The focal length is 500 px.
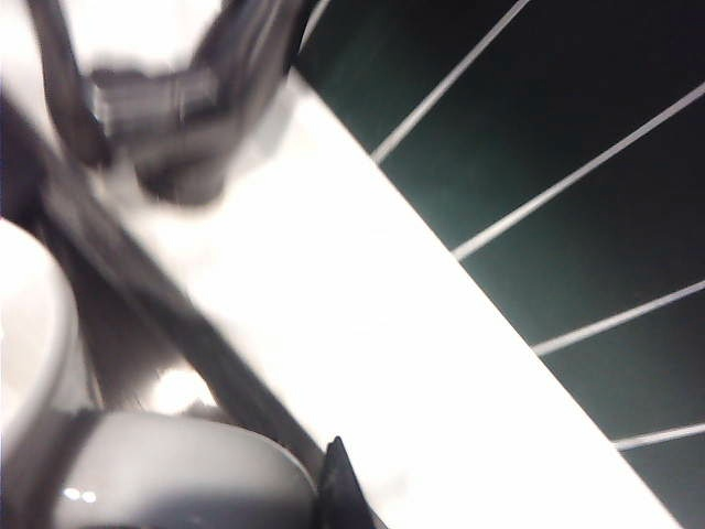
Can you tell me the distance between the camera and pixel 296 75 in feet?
0.98

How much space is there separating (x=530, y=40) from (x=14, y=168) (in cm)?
24.4

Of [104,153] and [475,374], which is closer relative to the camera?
[104,153]

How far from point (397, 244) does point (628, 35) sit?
0.16m

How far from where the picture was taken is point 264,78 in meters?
0.22

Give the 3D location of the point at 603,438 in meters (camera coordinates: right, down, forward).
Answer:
(0.146, 0.104, 0.300)

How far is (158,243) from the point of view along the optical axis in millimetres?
266

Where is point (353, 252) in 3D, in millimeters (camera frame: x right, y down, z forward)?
(-4, -7, 331)

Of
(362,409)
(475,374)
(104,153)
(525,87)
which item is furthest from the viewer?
(475,374)

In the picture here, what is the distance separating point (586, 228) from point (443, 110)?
0.306ft

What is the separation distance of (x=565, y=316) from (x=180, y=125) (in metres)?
0.22

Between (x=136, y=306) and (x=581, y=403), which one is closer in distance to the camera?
(x=136, y=306)

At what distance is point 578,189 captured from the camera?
9.40 inches

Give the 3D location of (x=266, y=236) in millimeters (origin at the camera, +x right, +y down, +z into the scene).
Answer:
(-57, -16, 308)

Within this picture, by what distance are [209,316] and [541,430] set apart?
0.21 meters

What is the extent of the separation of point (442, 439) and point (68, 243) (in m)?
0.23

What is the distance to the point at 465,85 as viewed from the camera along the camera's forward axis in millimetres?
250

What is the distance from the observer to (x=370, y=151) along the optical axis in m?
0.29

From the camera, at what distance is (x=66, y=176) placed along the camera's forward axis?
9.85 inches

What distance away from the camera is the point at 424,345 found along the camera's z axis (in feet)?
1.09

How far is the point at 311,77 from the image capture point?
29.2 cm

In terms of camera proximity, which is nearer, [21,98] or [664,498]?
[21,98]

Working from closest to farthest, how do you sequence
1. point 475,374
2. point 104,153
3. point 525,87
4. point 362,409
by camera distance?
point 104,153 < point 525,87 < point 362,409 < point 475,374
